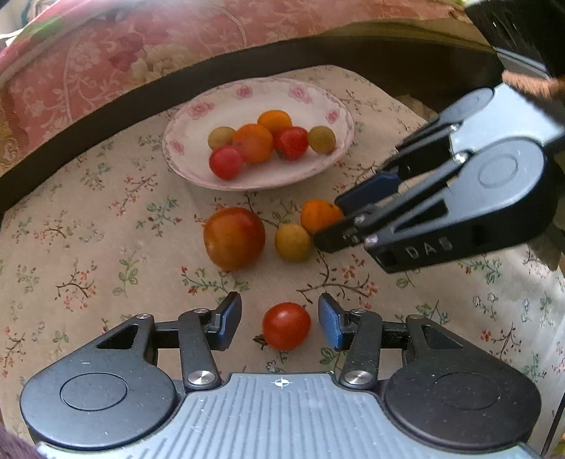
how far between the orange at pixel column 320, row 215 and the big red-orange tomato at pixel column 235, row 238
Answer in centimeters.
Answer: 6.1 centimeters.
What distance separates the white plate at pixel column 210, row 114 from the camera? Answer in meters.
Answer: 0.276 meters.
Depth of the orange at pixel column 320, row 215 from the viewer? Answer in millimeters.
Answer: 185 millimeters.
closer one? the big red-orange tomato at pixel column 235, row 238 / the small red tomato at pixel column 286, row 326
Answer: The small red tomato.
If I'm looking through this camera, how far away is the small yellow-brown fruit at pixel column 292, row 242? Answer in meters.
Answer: 0.181 meters.
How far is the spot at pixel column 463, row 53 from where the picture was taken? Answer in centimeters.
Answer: 50.7 centimeters.
